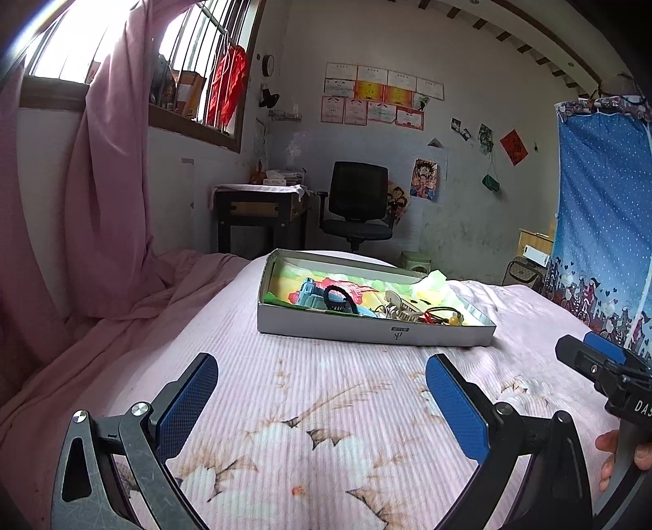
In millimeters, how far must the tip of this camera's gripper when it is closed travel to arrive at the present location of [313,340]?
144

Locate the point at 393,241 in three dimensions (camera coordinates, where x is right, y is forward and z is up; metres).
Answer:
(0.668, 2.254, 0.402)

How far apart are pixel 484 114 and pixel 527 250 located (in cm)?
156.2

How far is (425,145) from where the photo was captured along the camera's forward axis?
192.7 centimetres

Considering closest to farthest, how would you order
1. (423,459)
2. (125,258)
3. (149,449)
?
(149,449)
(423,459)
(125,258)

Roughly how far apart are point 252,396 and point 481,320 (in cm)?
36.6

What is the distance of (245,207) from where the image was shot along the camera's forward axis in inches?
42.72

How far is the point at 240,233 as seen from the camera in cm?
135.0

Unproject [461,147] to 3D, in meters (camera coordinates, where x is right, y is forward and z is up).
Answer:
(1.354, 1.892, 1.322)

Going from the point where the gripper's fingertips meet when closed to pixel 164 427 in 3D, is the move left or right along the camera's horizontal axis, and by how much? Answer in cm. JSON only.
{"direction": "left", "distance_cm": 5.0}

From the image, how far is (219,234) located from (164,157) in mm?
504

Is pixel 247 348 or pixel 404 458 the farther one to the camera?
pixel 247 348

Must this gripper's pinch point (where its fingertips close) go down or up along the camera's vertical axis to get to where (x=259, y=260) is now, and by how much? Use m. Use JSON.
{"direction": "up", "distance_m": 0.095}

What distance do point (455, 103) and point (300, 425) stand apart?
278.7 cm

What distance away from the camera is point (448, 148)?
1913mm

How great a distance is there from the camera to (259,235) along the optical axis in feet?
5.867

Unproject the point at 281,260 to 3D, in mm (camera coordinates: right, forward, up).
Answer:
(-78, 484, 46)

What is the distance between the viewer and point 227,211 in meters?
1.087

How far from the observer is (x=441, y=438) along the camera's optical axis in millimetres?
150

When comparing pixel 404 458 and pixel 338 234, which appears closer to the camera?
pixel 404 458

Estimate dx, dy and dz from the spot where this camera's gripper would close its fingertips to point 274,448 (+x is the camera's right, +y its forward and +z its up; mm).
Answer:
(-31, 8, -73)

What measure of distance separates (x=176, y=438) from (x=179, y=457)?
0.312 ft

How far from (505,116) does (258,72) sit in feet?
8.197

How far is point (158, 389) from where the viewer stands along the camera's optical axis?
175mm

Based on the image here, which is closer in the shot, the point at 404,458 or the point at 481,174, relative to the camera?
the point at 404,458

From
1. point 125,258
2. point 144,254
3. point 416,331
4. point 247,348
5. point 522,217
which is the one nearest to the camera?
point 247,348

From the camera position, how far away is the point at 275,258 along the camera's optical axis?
472 millimetres
